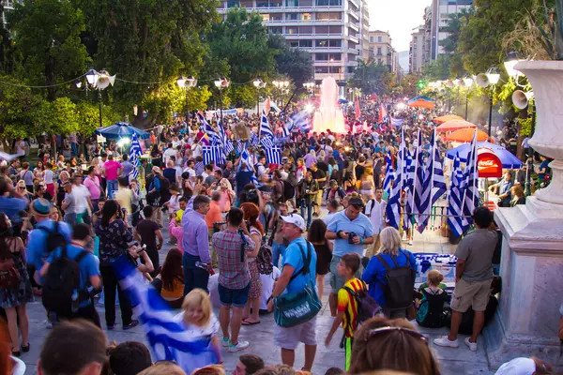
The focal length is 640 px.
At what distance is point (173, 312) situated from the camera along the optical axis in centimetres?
695

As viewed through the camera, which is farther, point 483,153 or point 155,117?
point 155,117

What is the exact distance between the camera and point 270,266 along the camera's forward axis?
25.5 feet

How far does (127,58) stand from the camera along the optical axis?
29.8 metres

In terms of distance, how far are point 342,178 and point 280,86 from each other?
3349 centimetres

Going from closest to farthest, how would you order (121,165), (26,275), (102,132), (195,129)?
(26,275) < (121,165) < (102,132) < (195,129)

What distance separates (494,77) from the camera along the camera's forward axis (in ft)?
64.6

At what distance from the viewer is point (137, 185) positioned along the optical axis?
13.8 metres

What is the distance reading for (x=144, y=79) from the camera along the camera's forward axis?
98.1 feet

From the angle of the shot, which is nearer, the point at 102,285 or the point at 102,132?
the point at 102,285

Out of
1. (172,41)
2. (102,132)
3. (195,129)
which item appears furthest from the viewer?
(195,129)

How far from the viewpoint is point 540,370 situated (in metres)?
3.70

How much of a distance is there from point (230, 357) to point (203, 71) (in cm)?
3633

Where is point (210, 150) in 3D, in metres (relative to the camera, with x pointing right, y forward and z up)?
(-1.97, 17.78, 1.03)

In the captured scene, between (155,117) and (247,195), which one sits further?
(155,117)

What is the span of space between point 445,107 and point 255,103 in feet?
110

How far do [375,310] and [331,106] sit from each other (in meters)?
37.9

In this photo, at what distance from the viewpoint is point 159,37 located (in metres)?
30.1

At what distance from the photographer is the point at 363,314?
5.52m

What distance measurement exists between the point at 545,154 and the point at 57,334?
5.15 metres

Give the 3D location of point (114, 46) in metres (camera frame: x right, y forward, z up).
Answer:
(-7.70, 29.62, 6.53)

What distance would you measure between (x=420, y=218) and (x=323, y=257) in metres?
3.39

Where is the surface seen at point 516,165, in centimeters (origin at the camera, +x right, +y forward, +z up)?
(538, 1467, 50)
